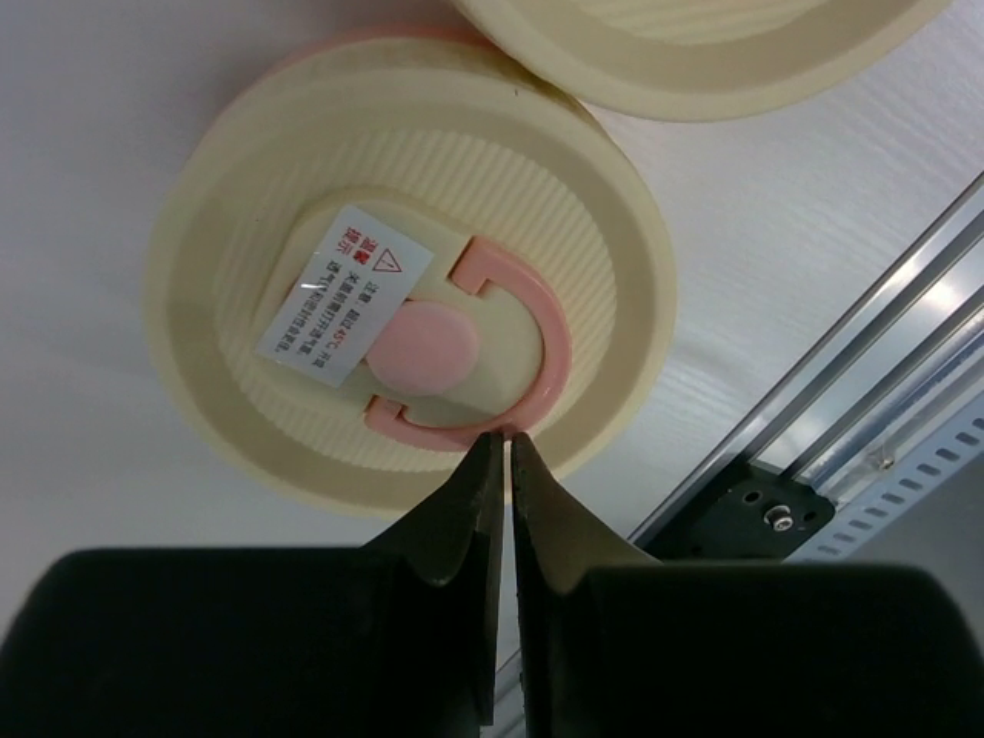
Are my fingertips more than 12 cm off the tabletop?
no
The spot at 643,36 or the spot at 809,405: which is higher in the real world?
The one that's higher is the spot at 643,36.
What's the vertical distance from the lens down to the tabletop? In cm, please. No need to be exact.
The lens's height over the tabletop is 17 cm.
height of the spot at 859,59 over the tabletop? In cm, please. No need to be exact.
Relative to the tabletop, the height of the spot at 859,59 is 6 cm.
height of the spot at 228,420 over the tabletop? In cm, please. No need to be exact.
Relative to the tabletop, the height of the spot at 228,420 is 6 cm.
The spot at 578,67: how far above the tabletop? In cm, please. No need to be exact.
The spot at 578,67 is 7 cm above the tabletop.
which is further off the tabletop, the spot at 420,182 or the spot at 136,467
The one that's higher is the spot at 420,182.
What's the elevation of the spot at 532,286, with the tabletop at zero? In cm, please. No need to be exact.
The spot at 532,286 is 6 cm above the tabletop.
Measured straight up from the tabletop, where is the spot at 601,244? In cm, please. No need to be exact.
Measured up from the tabletop, the spot at 601,244 is at 6 cm.
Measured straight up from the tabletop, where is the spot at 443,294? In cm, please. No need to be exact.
Measured up from the tabletop, the spot at 443,294 is at 6 cm.
